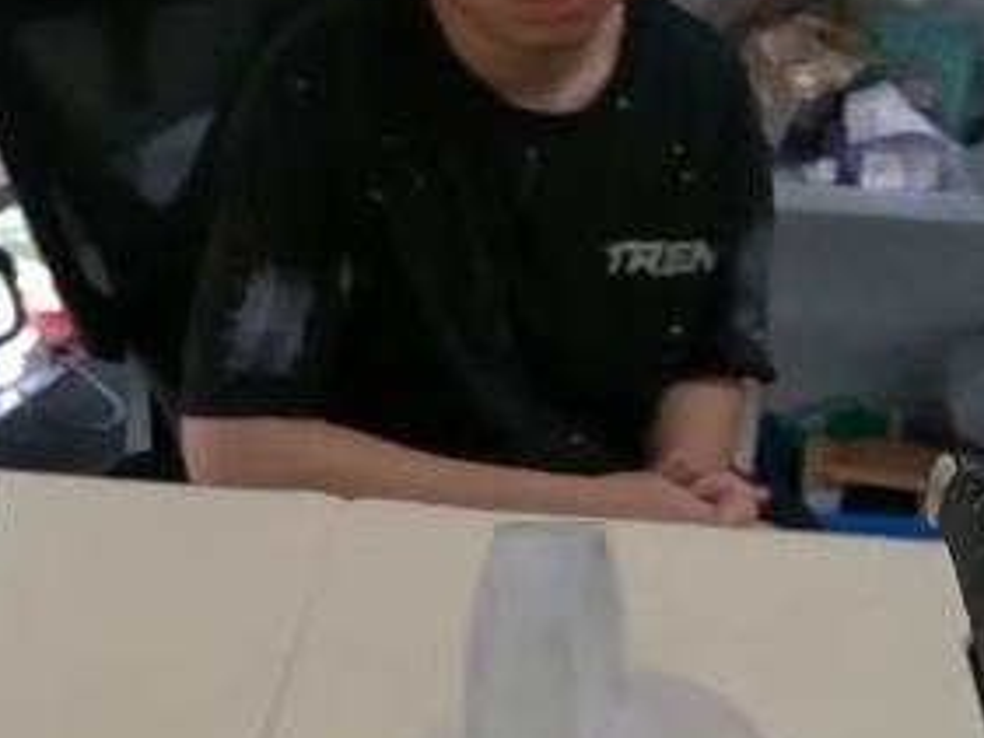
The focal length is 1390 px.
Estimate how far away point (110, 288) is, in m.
1.10
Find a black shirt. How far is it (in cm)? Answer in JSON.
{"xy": [453, 271], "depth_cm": 92.6}
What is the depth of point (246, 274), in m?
0.91
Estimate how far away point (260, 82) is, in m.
0.92
